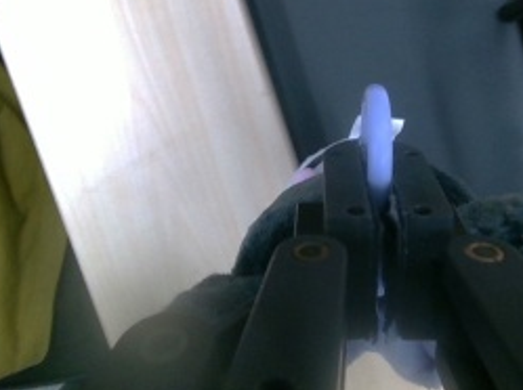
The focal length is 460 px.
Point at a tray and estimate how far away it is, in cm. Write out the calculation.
Position in the image: (410, 26)
Endpoints: (270, 69), (495, 15)
Span in pixels = √((495 − 270)² + (69 − 15)²) = 231 px
Actual span ≈ 13.8 cm
Depth = focal length × actual span ÷ span in pixels = 460 × 13.8 ÷ 231 = 27.5 cm
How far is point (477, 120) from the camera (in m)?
0.279
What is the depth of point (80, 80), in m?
0.282
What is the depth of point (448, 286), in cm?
7.2
